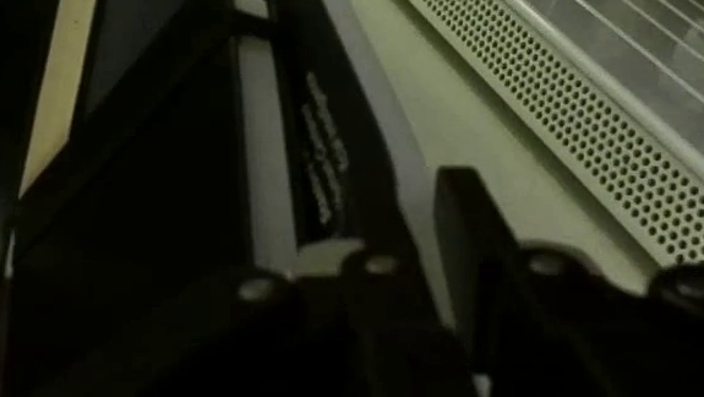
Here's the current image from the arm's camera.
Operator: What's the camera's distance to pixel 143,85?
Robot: 240 millimetres.
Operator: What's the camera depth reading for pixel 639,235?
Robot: 355 millimetres.
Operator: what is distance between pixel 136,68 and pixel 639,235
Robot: 206 millimetres.
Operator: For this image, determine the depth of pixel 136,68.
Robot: 247 millimetres.
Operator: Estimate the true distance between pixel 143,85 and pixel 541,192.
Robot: 210 millimetres.
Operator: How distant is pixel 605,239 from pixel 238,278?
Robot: 275 millimetres.
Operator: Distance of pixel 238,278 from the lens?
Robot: 121 millimetres.
